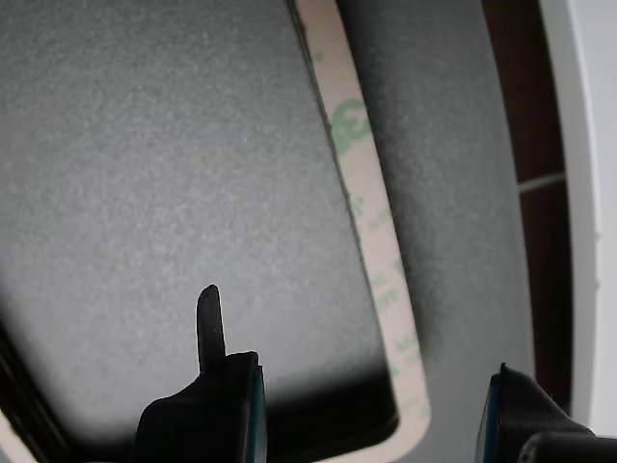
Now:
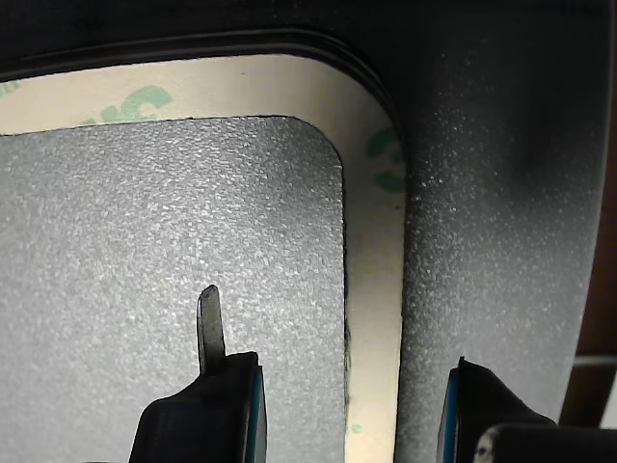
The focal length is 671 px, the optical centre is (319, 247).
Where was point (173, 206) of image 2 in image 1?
out of view
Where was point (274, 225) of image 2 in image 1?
out of view
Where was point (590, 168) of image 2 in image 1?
out of view
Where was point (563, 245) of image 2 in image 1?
out of view
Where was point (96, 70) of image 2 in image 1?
out of view
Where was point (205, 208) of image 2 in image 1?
out of view
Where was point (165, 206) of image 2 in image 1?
out of view
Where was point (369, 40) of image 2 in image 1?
out of view
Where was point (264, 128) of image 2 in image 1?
out of view
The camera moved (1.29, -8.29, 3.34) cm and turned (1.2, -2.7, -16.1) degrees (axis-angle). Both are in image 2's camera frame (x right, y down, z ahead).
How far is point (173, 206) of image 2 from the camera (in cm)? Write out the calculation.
Match in image 1: out of view, so can't triangulate
Estimated depth ≈ 15.3 cm
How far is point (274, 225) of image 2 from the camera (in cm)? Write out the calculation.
Match in image 1: out of view, so can't triangulate
Estimated depth ≈ 15.5 cm
